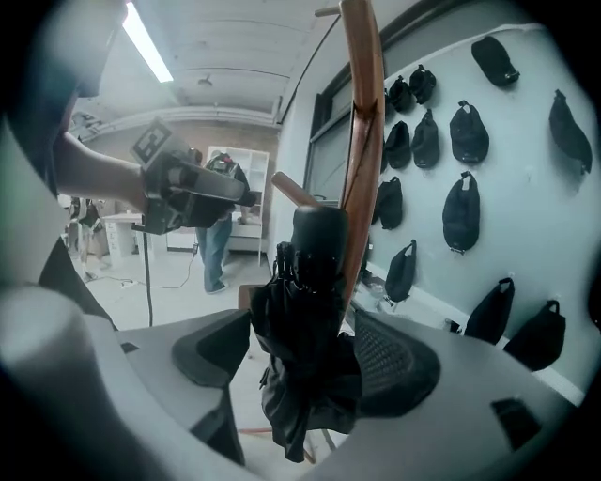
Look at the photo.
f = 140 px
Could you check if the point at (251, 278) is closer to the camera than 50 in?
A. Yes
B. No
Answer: B.
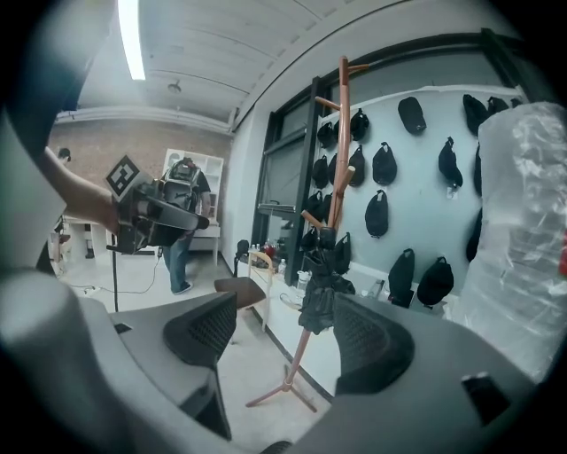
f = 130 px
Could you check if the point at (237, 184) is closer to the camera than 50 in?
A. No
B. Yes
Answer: A.
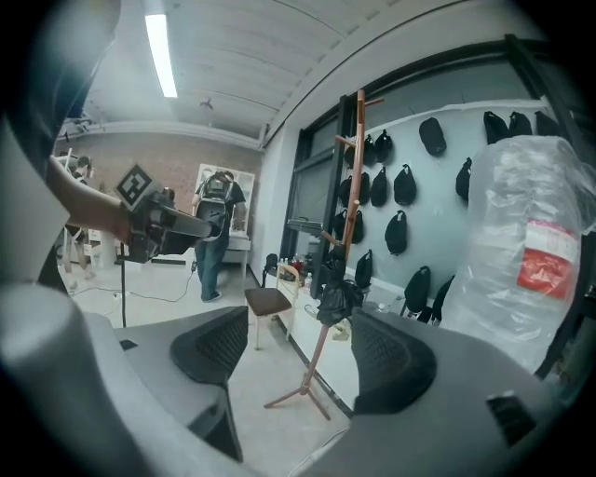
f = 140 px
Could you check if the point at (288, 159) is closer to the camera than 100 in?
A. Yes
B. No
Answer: A.
